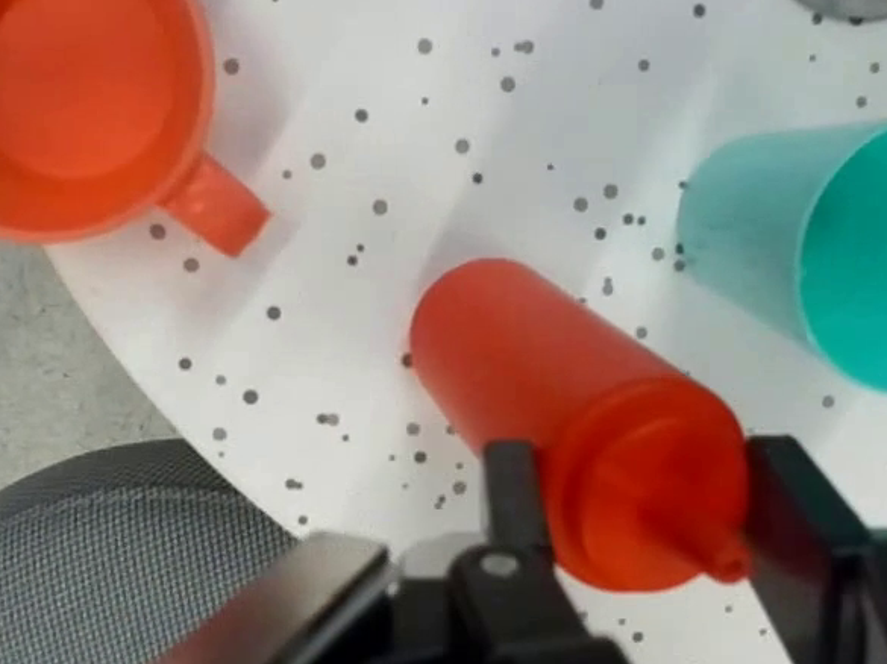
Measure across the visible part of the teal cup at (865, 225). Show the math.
Actual span ~ 4.6 cm
Endpoints: (853, 123), (886, 394)
Span in the image = sqrt((886 - 853)**2 + (394 - 123)**2) = 273 px
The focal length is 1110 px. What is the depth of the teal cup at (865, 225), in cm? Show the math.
Distance = focal length * actual span / span in the image = 1110 * 4.6 / 273 = 18.7 cm
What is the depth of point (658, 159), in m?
0.242
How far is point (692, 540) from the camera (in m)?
0.163
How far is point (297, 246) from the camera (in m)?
0.236
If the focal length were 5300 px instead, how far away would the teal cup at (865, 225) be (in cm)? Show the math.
Distance = focal length * actual span / span in the image = 5300 * 4.6 / 273 = 89.3 cm
